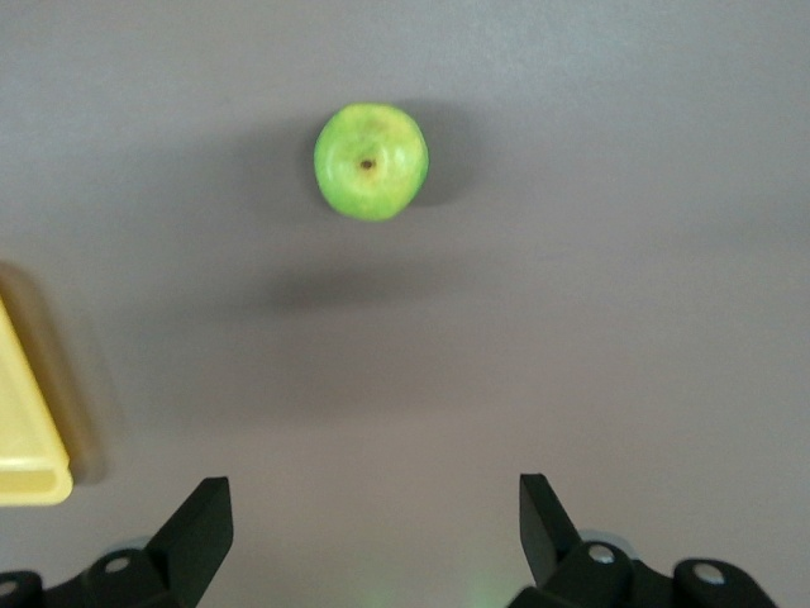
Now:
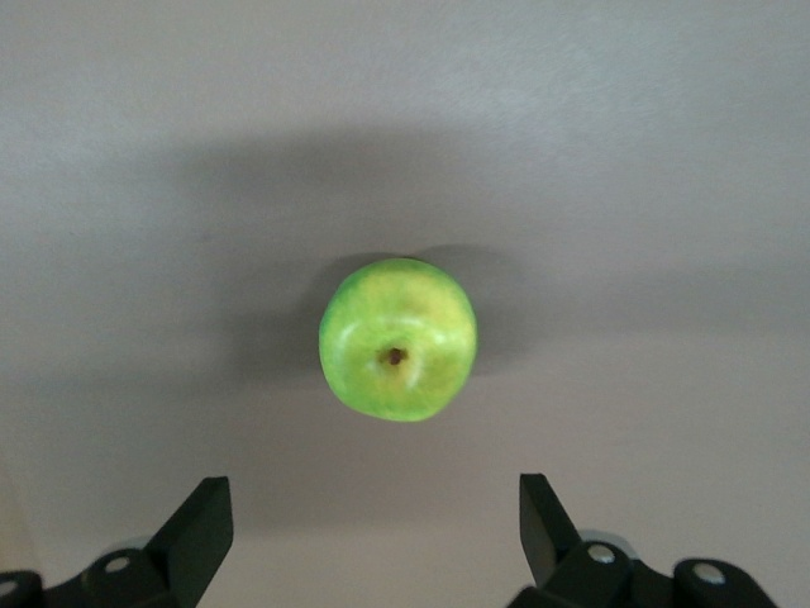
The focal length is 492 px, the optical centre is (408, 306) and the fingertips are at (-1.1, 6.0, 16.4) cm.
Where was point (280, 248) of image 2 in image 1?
[285, 105]
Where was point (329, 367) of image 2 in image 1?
[321, 174]
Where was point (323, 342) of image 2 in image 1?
[317, 156]
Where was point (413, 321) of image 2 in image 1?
[377, 134]
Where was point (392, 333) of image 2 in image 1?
[364, 144]
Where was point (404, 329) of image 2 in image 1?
[372, 141]
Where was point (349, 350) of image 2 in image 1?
[335, 157]
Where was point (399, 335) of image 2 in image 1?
[368, 145]
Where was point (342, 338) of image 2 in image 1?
[330, 150]
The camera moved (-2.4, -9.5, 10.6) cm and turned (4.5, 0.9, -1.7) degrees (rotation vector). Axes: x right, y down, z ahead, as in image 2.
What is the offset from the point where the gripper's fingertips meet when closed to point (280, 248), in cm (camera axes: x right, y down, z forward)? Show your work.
In image 1: (285, 105)
Lens distortion: small
With the camera's turn undone = (285, 105) rotated by (-4.5, -0.9, 1.7) degrees = (286, 145)
Parallax in y = 145 - 248 = -103 px
Pixels from centre = 145 - 306 = -161 px
Depth = (focal length * move down - pixels from centre * move ahead) / parallax = (492 * (-9.5) - (-161) * 10.6) / (-103) = (-4674 - (-1706.6)) / (-103) = -2967.4 / (-103) = 28.8 cm
Right of the camera = (x - centre x) * depth / focal length = (280 - 408) * 28.8 / 492 = -7.5 cm
Down from the camera = (y - centre y) * depth / focal length = (248 - 306) * 28.8 / 492 = -3.4 cm
From the fingertips = (right, down, depth) - fingertips = (-7.5, -3.4, 28.8) - (-1.1, 6.0, 16.4) = (-6.4, -9.4, 12.4) cm
Between the fingers? no
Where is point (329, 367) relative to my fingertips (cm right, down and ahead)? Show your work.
In image 1: (321, 174)
Lens distortion: small
With the camera's turn undone = (321, 174) rotated by (-4.5, -0.9, 1.7) degrees = (318, 212)
Parallax in y = 212 - 367 = -155 px
Pixels from centre = 212 - 306 = -94 px
Depth = (focal length * move down - pixels from centre * move ahead) / parallax = (492 * (-9.5) - (-94) * 10.6) / (-155) = (-4674 - (-996.4)) / (-155) = -3677.6 / (-155) = 23.7 cm
Right of the camera = (x - centre x) * depth / focal length = (329 - 408) * 23.7 / 492 = -3.8 cm
Down from the camera = (y - centre y) * depth / focal length = (367 - 306) * 23.7 / 492 = 2.9 cm
From the fingertips = (right, down, depth) - fingertips = (-3.8, 2.9, 23.7) - (-1.1, 6.0, 16.4) = (-2.7, -3.1, 7.3) cm
Between the fingers? no
